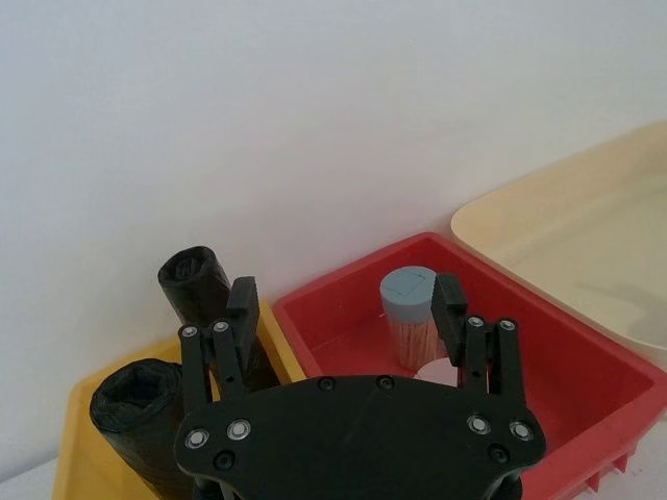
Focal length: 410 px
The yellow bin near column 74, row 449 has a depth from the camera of 30.5 centimeters.
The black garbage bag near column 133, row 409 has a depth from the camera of 19.1 centimeters.
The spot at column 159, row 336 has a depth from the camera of 39.3 centimeters.
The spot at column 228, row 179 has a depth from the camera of 33.6 centimeters.
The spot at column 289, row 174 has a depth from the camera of 35.4 centimeters.
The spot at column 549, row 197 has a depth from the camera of 49.1 centimeters.
